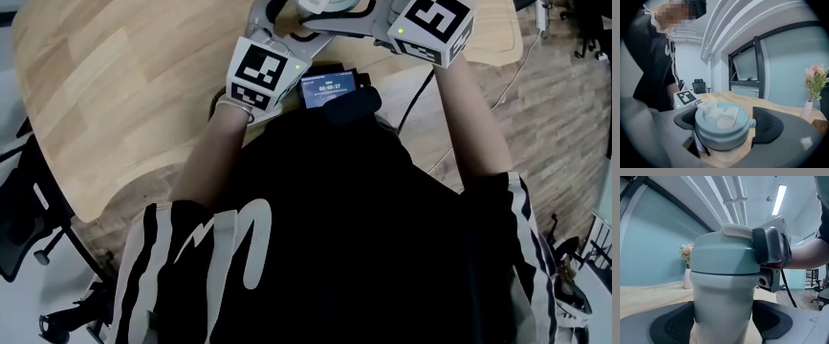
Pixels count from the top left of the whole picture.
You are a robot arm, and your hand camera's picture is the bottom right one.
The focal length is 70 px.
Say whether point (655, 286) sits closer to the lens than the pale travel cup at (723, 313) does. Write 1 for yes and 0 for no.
0
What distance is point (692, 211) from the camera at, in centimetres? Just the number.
108.1
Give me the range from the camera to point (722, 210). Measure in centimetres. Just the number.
133.9
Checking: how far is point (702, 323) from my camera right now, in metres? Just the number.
0.061
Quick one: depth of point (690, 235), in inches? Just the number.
46.2
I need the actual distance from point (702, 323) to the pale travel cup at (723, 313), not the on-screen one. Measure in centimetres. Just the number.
3.1
